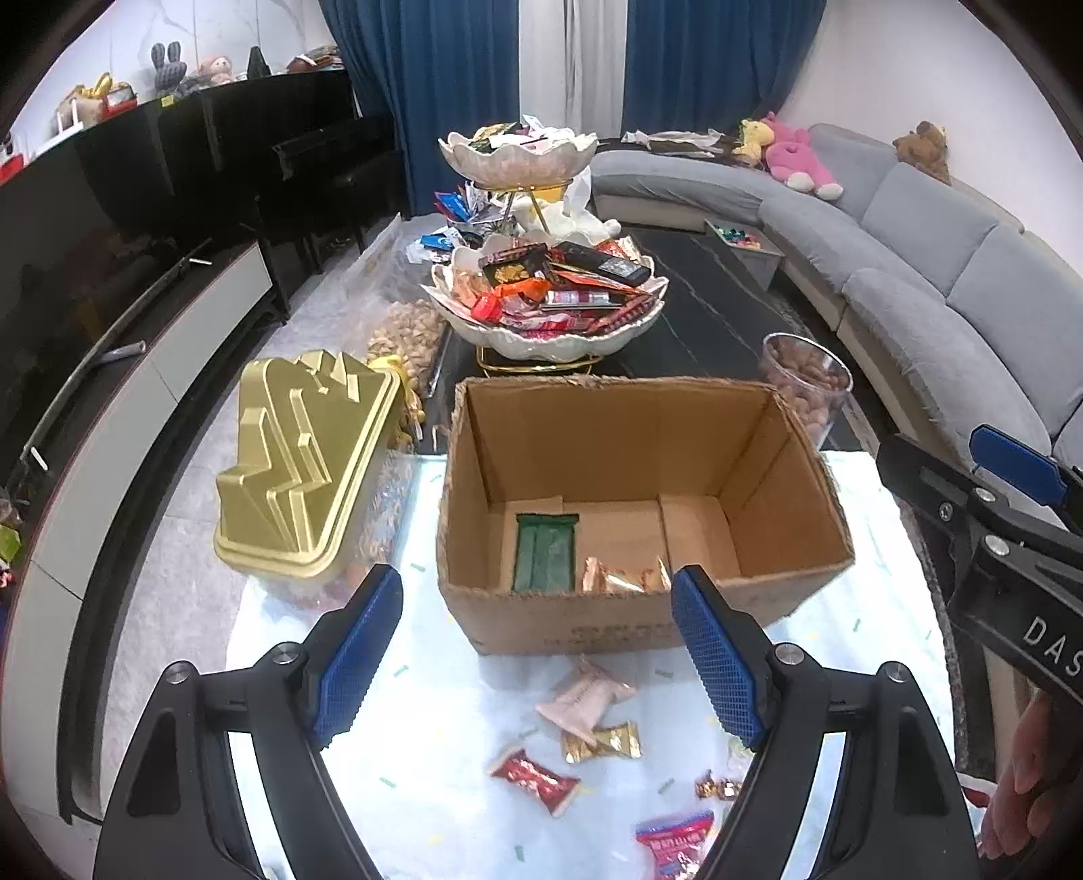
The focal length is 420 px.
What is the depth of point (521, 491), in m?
0.366
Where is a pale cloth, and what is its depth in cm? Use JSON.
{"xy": [434, 799], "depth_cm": 22.4}
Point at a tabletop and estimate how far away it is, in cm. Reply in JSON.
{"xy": [684, 312], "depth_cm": 61.6}
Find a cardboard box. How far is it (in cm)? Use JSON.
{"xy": [644, 515], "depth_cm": 36.9}
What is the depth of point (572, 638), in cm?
25.0
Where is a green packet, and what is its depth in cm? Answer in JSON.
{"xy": [545, 552], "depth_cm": 33.2}
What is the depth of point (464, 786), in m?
0.232
